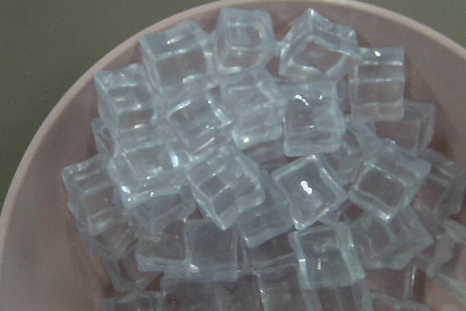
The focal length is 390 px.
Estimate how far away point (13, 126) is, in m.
0.247
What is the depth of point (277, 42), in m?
0.154
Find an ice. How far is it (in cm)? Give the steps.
Pixel: (243, 34)
Edge pixels: (213, 41), (274, 35)
Apparent span = √((274 - 213)² + (41 - 35)²) = 61 px
True span ≈ 2.4 cm
Distance from the camera = focal length · true span / apparent span = 390 · 2.4 / 61 = 15.3 cm
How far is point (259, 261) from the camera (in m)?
0.173
